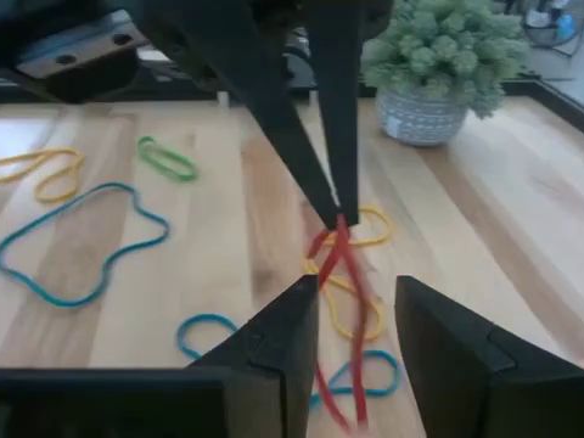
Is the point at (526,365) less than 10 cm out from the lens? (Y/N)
Y
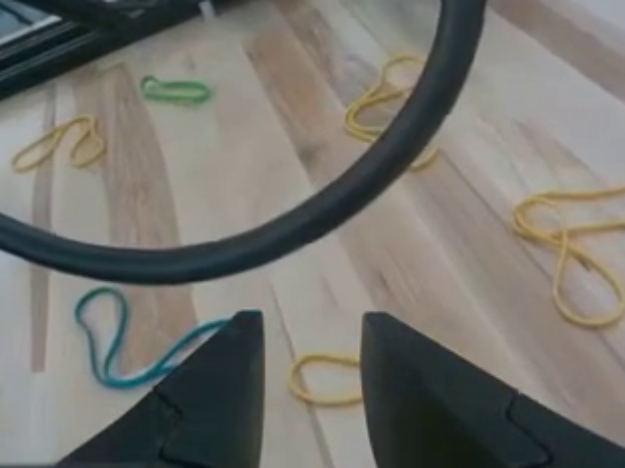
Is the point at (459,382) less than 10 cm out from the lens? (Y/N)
Y
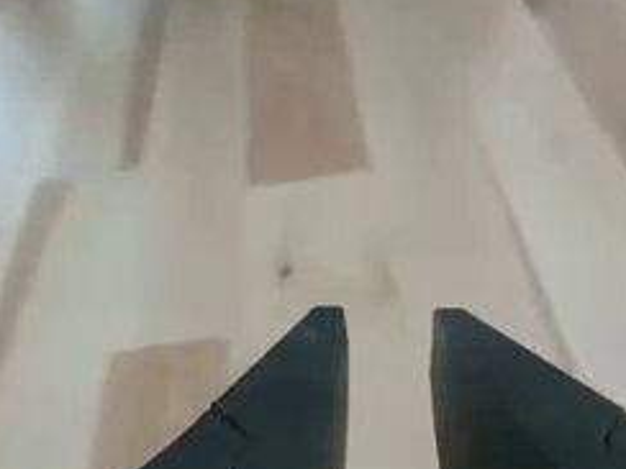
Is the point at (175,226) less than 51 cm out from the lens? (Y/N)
Y
